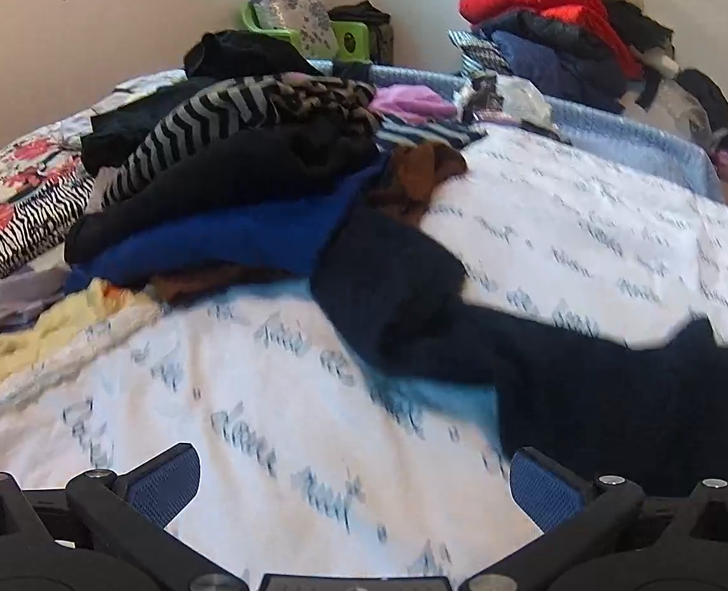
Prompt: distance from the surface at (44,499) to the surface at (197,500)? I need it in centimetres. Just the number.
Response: 13.5

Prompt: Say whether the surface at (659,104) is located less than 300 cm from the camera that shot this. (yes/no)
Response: yes

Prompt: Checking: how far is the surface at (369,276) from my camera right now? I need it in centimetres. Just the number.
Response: 30.4

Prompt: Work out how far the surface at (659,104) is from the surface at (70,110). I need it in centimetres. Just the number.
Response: 221.7

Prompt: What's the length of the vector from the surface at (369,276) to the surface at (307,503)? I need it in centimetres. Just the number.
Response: 15.1

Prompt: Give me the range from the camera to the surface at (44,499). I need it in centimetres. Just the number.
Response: 7.5

